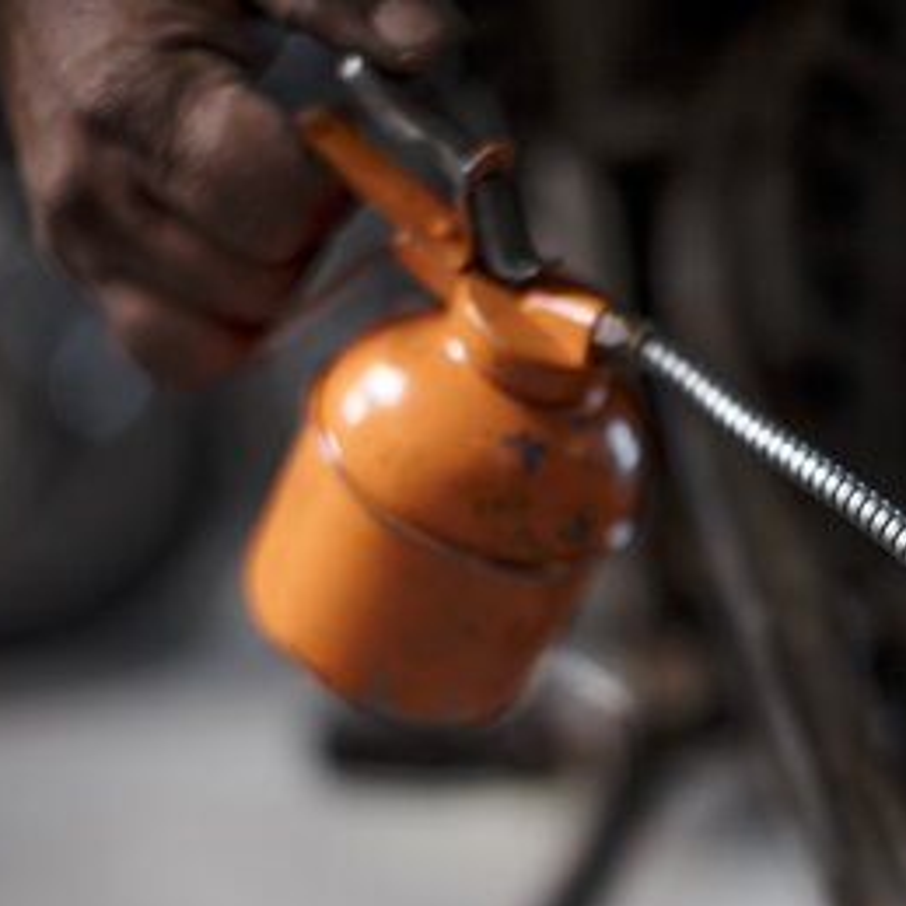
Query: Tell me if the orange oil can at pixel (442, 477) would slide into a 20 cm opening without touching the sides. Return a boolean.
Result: True
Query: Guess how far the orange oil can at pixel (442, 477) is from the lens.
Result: 69.7 cm or so.
